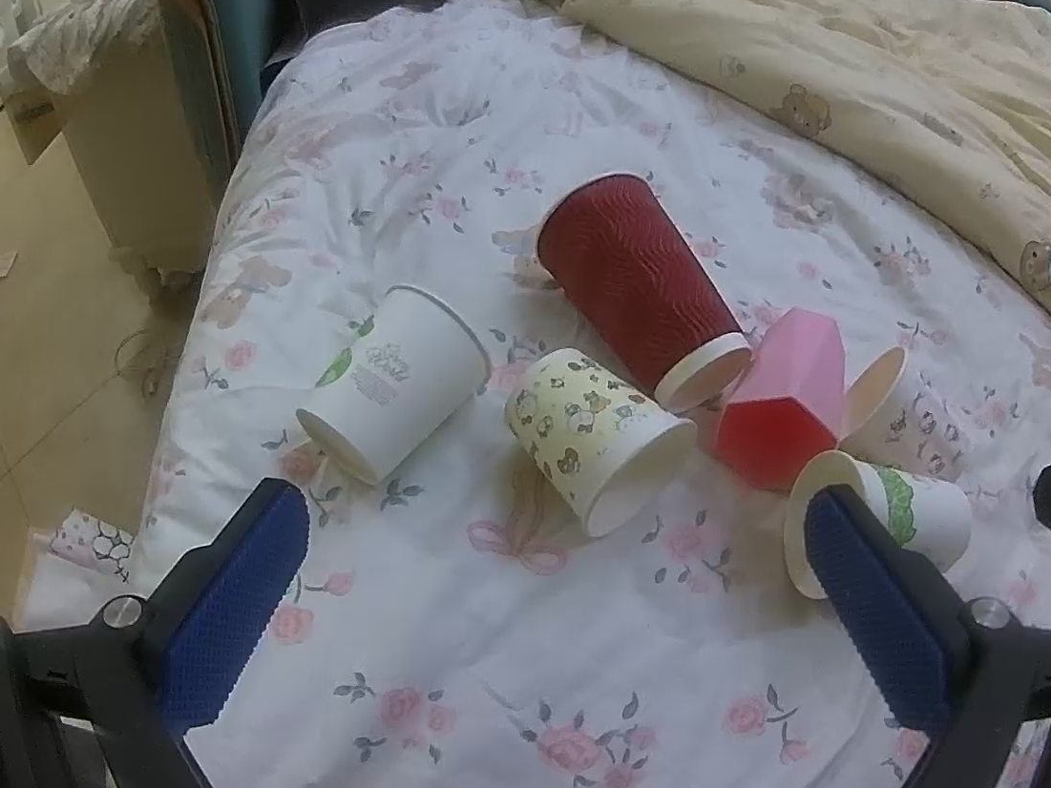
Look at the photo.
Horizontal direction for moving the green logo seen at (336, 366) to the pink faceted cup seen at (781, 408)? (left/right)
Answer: right
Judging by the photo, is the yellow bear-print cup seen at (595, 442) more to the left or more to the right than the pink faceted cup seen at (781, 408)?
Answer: left
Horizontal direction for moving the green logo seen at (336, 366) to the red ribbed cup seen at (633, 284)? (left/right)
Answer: right
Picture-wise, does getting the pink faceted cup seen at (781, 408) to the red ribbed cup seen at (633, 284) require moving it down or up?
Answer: up
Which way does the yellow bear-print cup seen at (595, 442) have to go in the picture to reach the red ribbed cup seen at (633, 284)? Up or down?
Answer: up
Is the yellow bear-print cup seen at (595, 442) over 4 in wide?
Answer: no
